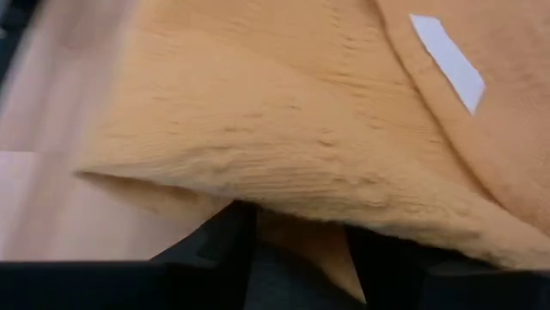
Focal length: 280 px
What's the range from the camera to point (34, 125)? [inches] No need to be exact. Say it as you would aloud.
Six inches
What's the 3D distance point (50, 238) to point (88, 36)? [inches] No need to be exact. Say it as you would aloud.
Five inches
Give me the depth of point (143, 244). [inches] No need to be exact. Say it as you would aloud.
Five inches
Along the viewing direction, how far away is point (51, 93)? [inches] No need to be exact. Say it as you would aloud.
Six inches
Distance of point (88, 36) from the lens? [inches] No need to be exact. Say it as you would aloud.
Seven inches
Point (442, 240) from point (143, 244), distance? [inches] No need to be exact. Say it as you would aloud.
Five inches
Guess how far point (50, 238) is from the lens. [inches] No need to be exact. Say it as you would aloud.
Five inches
